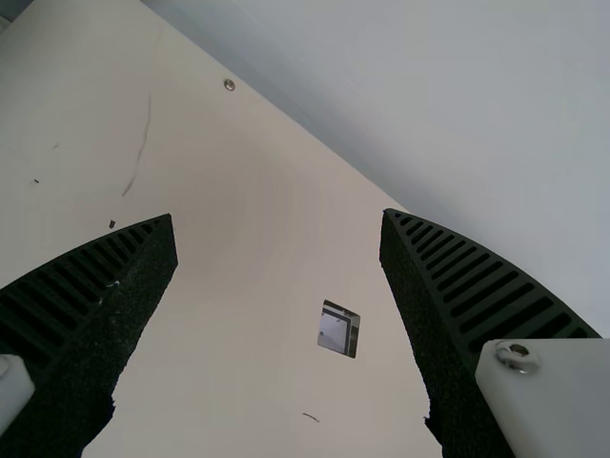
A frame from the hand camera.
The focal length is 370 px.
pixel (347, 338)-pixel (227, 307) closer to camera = Pixel (227, 307)
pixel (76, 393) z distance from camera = 0.077 meters
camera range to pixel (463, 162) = 0.520 meters
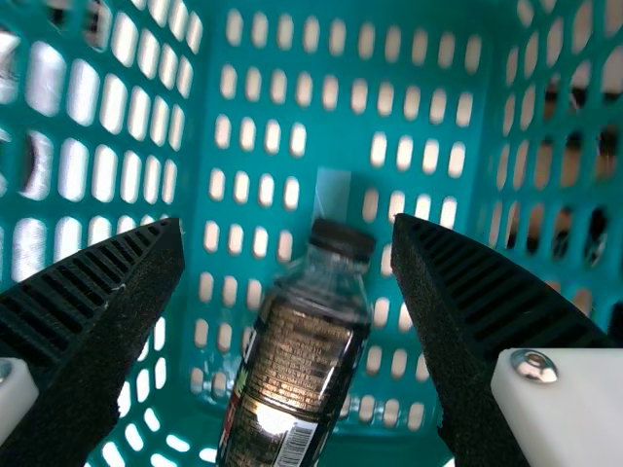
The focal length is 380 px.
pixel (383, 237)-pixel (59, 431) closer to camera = Pixel (59, 431)
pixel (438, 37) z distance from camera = 0.245 meters
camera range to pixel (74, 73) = 0.165 meters
